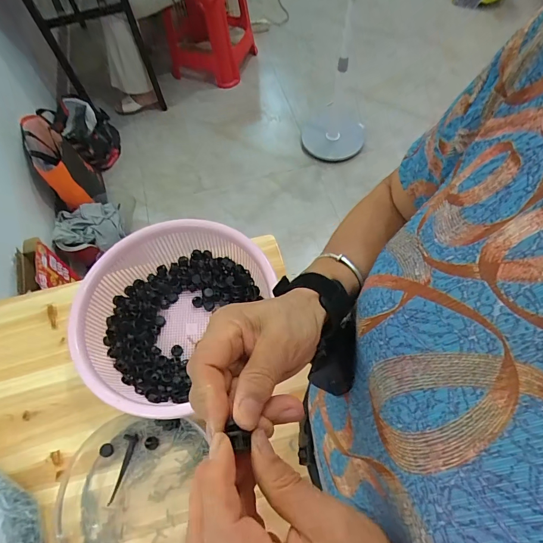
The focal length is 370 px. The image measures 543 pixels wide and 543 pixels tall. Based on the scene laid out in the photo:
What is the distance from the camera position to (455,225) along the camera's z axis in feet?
0.70

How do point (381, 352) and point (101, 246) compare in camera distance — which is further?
point (101, 246)

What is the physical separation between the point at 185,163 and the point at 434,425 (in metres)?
1.91

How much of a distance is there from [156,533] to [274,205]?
1.42 metres

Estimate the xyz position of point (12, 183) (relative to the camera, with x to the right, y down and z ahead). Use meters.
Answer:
(-1.157, -0.395, 1.674)

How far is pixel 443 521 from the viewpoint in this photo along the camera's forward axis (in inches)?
6.91

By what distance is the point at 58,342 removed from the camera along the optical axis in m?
0.61

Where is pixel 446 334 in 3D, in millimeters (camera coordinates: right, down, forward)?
(91, 33, 195)

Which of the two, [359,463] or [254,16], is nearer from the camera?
[359,463]

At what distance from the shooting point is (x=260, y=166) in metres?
1.90

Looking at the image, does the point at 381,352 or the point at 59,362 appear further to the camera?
the point at 59,362

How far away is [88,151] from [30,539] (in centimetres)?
164.9

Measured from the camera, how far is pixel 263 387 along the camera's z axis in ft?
0.74

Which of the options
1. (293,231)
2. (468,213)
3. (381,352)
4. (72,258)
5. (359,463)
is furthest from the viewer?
(293,231)

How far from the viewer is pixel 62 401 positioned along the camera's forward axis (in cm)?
55.8

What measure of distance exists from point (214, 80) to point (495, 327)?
8.268 feet

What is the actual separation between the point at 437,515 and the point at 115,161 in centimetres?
195.2

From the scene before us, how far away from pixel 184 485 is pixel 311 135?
169.3 cm

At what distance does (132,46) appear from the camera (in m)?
2.21

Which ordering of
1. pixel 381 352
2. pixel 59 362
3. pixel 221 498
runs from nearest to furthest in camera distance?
pixel 221 498
pixel 381 352
pixel 59 362

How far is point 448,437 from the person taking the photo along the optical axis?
18.5 cm

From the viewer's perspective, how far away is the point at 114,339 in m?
0.56

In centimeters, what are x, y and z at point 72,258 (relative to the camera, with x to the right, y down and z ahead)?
(-75.8, -5.1, 143.1)
